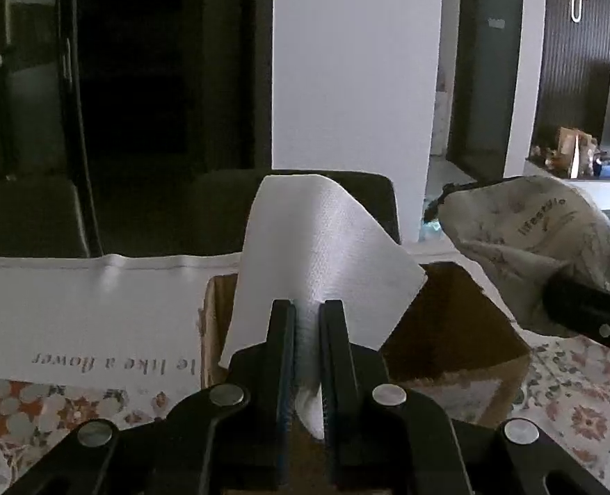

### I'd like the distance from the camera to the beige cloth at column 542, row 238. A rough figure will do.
17 centimetres, roughly.

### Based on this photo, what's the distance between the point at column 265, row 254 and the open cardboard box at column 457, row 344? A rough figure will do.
About 30 centimetres.

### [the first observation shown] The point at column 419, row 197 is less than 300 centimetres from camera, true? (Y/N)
Y

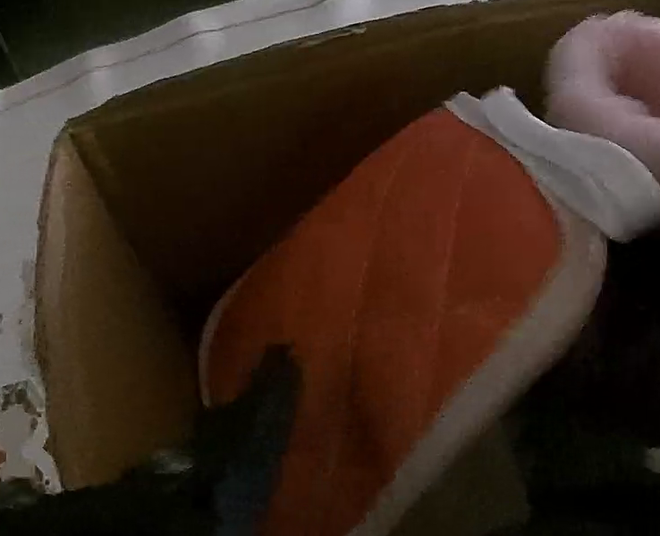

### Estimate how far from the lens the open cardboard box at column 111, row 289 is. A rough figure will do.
The camera is 16 centimetres from the open cardboard box at column 111, row 289.

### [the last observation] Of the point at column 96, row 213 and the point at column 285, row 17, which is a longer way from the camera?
The point at column 285, row 17 is the more distant one.

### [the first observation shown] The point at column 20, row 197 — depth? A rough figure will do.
66 centimetres from the camera.

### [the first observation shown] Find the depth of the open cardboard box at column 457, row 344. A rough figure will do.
39 centimetres, roughly.

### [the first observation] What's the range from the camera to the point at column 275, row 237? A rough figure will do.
About 16 centimetres.

